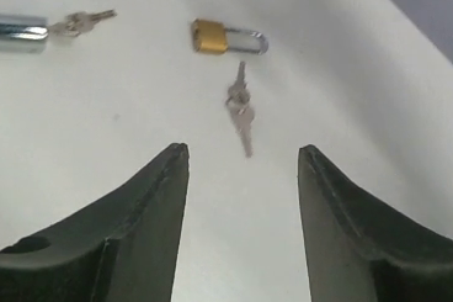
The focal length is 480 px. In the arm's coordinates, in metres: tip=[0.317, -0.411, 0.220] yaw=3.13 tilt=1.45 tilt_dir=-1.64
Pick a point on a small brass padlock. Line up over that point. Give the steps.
Small brass padlock: pixel (213, 38)
Where the gripper would land: (108, 280)
Offset right in the image ~ 0.057 m
Offset up in the image ~ 0.204 m
Image right, in the arm's axes = (cos(yaw), sin(yaw)) = (cos(3.13), sin(3.13)) = (-1.000, 0.012)
Image up, in the arm's axes = (-sin(yaw), cos(yaw)) = (-0.012, -1.000)
Move = offset right * image right + offset up * image up = 0.057 * (-1.000, 0.012) + 0.204 * (-0.012, -1.000) = (-0.059, -0.203) m
Goal = tip + move = (0.317, -0.411) + (-0.059, -0.203) = (0.258, -0.614) m
Distance to move = sqrt((-0.059)**2 + (-0.203)**2) = 0.211 m
Lined up to begin with (within 0.02 m)? 0.211 >= 0.02, so no
